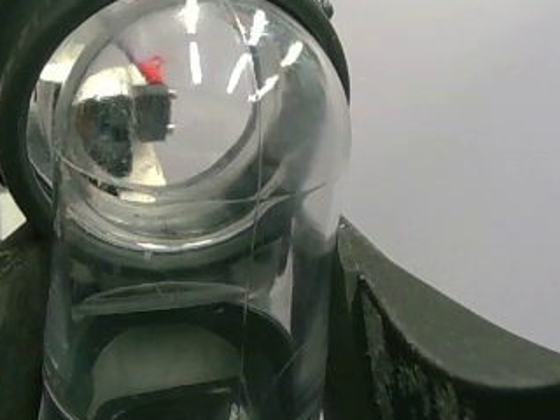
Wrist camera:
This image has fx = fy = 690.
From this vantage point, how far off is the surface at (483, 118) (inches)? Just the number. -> 27.2
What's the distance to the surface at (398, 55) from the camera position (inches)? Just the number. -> 26.6
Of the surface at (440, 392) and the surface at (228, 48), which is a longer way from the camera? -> surface at (228, 48)
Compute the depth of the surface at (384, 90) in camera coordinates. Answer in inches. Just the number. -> 26.8
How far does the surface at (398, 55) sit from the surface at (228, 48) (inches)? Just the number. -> 23.6
